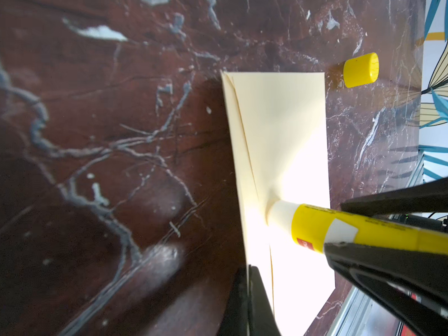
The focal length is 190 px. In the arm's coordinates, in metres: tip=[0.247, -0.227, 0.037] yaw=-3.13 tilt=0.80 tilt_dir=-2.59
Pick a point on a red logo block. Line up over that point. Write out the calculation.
Red logo block: at (305, 243)
Where the gripper would land: (222, 255)
Error right in the picture ≈ 0.036 m
Error up in the picture ≈ 0.008 m
Picture right, in the arm's axes = (cos(yaw), sin(yaw)) = (cos(-3.13), sin(-3.13)) = (-1.000, -0.012)
Picture up, in the arm's axes = (-sin(yaw), cos(yaw)) = (0.012, -1.000)
Move = error right · picture right + error up · picture up = 0.036 · (-1.000, -0.012) + 0.008 · (0.012, -1.000) = (-0.036, -0.008) m
Goal = tip + move = (0.247, -0.227) + (-0.036, -0.008) = (0.211, -0.235) m
Distance to move = √((-0.036)² + (-0.008)²) = 0.037 m
Lined up already (within 0.02 m)? 0.037 ≥ 0.02, so no
